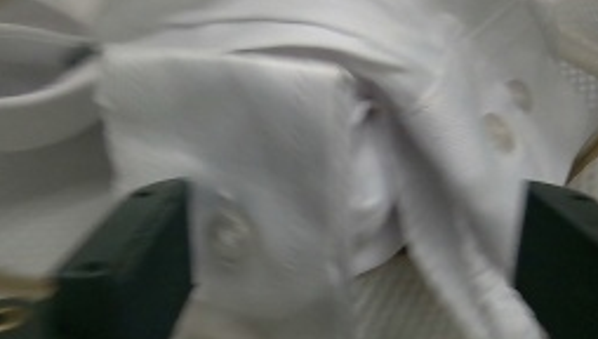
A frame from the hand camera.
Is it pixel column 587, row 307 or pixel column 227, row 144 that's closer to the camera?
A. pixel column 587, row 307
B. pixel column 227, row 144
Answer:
A. pixel column 587, row 307
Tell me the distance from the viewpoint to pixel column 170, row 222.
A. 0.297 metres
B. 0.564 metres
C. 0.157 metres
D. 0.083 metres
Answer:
D. 0.083 metres
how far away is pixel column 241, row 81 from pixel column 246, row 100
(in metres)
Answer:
0.003 metres
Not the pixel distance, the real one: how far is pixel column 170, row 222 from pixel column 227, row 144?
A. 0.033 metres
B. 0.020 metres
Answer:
B. 0.020 metres
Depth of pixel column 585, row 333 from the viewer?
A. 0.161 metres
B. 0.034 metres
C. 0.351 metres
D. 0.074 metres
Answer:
D. 0.074 metres
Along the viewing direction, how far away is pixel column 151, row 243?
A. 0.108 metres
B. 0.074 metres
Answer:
B. 0.074 metres
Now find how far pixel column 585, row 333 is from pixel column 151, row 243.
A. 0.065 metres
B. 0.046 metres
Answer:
A. 0.065 metres
